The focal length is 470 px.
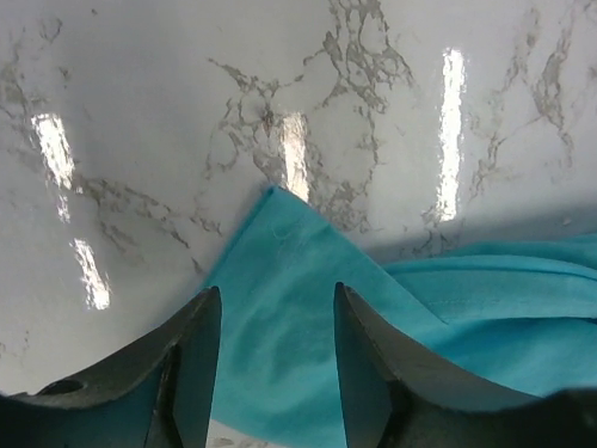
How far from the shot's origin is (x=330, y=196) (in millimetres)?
167

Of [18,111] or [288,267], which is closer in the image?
[18,111]

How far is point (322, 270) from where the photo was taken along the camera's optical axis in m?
0.165

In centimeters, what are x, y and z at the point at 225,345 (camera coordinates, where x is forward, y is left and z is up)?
(17.0, 2.7, -4.5)

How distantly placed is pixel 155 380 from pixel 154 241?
0.082 metres

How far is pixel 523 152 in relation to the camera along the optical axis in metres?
0.188

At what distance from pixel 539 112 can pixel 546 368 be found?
0.337 ft

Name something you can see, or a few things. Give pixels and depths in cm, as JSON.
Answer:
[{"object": "cloth", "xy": [285, 345], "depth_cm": 17.1}]

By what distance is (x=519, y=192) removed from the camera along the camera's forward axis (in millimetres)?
195

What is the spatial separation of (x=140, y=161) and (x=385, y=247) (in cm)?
9.6

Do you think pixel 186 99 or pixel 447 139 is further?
pixel 447 139

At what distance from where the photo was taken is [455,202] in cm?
18.6

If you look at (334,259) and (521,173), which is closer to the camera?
(334,259)

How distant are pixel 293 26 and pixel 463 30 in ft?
0.198

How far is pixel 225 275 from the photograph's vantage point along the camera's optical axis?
0.163 meters

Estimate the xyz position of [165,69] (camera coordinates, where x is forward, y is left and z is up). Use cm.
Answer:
(13.5, 3.9, 4.5)

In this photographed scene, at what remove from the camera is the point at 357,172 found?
16.7 centimetres

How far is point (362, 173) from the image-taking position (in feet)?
0.552
